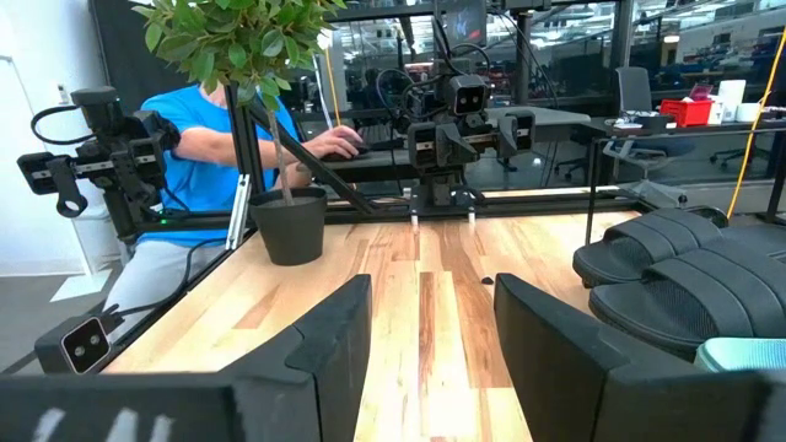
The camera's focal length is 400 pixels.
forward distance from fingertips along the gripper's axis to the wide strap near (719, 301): 15.2 cm
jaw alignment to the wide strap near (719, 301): 21.9 cm right; 9.9 cm down
